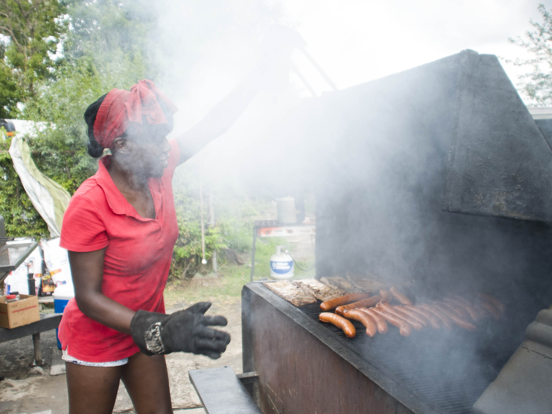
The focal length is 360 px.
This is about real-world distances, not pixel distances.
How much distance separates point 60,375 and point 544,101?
478 centimetres

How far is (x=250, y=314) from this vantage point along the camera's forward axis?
9.43ft

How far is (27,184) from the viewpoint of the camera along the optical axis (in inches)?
255

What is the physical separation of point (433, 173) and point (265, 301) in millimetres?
1402

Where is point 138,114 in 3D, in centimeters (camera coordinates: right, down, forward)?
(-57, -38, 150)

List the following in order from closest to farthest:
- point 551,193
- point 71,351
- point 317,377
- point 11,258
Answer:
point 551,193 < point 71,351 < point 317,377 < point 11,258

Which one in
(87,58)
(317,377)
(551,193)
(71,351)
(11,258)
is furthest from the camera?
(87,58)

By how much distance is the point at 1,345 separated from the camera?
4479mm

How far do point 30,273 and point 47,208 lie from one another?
164cm

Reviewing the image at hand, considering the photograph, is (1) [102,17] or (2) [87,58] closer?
(1) [102,17]

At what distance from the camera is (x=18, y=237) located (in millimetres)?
5433

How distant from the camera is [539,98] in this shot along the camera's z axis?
201 centimetres

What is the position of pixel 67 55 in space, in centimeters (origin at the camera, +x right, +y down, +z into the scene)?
(-422, -306, 729)

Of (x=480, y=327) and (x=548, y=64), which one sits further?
(x=480, y=327)

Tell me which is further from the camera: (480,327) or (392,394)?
(480,327)

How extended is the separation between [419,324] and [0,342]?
146 inches

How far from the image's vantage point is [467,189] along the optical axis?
1327mm

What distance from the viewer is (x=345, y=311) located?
224 centimetres

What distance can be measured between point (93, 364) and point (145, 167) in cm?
93

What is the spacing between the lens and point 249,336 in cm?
293

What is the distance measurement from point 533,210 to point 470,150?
0.32 meters

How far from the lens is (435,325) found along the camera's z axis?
2.04 m

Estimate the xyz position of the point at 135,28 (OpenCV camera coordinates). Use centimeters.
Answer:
(-143, -182, 367)
